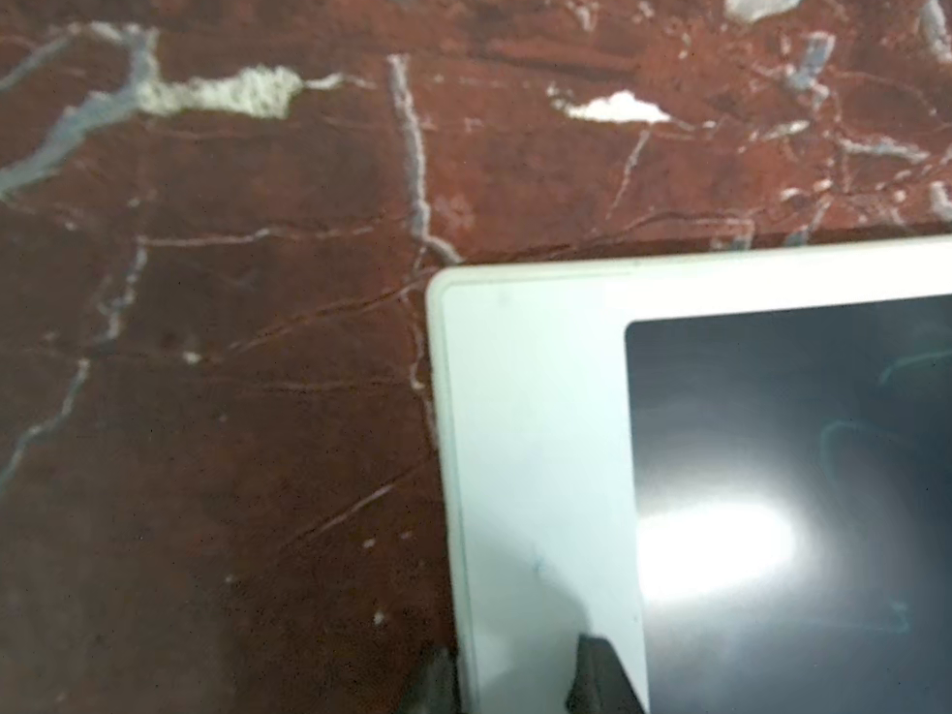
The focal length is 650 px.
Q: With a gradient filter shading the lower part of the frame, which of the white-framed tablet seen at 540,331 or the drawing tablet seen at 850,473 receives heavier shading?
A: the drawing tablet
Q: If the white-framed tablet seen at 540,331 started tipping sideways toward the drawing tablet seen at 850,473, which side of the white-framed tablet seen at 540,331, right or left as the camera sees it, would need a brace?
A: right
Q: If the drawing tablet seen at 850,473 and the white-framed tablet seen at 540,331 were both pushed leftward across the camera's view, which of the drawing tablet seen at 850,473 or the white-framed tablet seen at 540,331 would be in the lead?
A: the white-framed tablet
